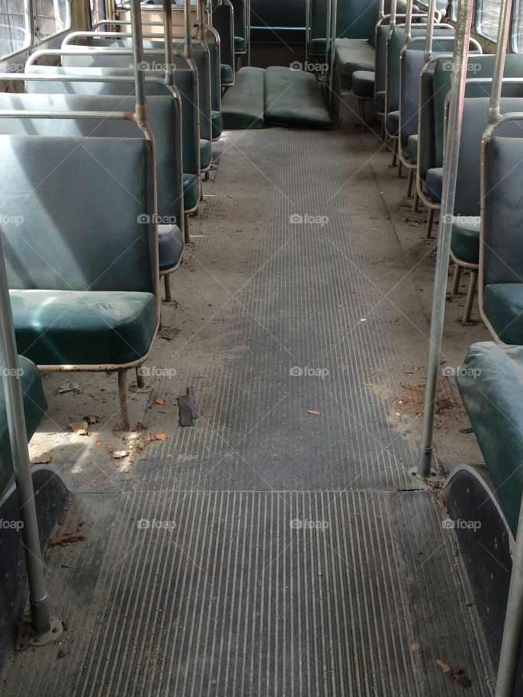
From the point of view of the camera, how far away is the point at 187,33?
17.8ft

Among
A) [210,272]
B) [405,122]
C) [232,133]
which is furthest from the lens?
[232,133]

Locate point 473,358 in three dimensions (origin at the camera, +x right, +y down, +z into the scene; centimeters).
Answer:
(68, 3, 275)

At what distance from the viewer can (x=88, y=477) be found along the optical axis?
3138 mm

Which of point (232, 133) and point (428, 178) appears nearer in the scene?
point (428, 178)

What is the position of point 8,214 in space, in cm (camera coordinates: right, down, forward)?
(-103, -55, 355)

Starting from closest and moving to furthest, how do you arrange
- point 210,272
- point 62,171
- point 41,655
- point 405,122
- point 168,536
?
point 41,655 < point 168,536 < point 62,171 < point 210,272 < point 405,122

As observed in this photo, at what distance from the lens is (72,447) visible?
3351 millimetres

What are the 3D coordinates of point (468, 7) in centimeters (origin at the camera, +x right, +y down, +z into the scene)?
(58, -96, 237)

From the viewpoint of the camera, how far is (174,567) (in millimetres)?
2657

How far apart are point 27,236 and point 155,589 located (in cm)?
166

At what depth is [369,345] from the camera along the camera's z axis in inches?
166

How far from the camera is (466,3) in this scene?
2368 mm

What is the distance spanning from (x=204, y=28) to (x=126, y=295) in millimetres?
4100

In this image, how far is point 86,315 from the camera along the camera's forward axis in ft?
10.4

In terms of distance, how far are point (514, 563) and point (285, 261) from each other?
3.72 meters

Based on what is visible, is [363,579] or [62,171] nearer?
[363,579]

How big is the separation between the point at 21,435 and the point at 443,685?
1245 millimetres

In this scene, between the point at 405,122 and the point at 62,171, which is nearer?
the point at 62,171

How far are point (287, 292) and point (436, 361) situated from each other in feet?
6.88

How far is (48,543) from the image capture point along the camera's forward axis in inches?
108

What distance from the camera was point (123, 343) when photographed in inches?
125

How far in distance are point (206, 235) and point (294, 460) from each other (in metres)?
2.91
